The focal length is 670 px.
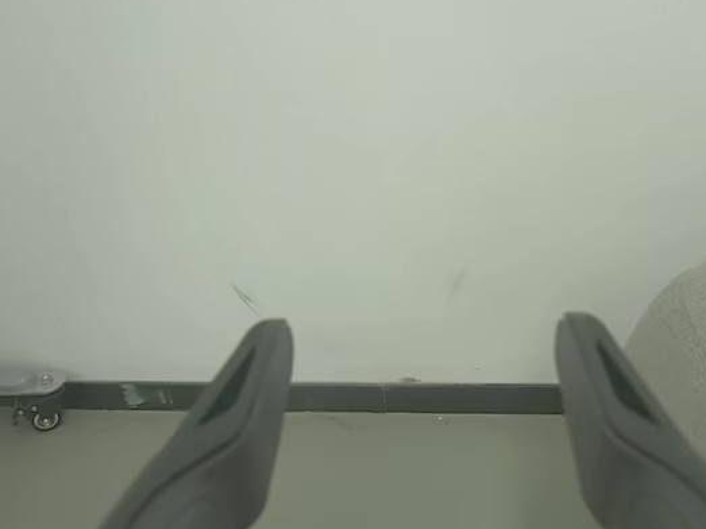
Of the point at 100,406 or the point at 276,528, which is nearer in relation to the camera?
the point at 276,528

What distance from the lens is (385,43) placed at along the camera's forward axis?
27.78 inches

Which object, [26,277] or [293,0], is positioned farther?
[26,277]

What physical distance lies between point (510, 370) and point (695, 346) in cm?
44.9

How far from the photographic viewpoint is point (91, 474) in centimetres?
86.8

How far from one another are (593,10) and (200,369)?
0.648 meters

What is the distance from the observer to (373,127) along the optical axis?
2.446ft

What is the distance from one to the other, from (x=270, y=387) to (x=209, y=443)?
1.6 cm

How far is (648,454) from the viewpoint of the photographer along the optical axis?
0.078 m

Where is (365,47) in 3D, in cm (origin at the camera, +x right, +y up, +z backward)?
(1.4, 21.5, -71.3)

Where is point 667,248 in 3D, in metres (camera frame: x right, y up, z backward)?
(0.350, 0.018, -0.734)

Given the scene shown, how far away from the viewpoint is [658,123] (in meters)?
0.679

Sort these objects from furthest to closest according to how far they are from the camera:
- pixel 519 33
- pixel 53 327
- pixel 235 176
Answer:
pixel 53 327
pixel 235 176
pixel 519 33

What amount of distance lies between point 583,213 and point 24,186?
2.203ft

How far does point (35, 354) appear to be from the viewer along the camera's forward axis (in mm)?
987

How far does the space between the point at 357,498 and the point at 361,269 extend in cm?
27.9

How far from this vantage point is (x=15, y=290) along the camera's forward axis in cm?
94.2

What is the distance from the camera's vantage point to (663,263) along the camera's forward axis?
0.741 metres

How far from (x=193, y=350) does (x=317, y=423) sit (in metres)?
0.199

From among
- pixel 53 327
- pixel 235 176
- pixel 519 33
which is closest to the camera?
pixel 519 33

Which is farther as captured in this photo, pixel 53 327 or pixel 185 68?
pixel 53 327

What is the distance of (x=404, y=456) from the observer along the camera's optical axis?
0.829 meters

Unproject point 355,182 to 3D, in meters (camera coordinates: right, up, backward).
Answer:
(0.005, 0.090, -0.776)
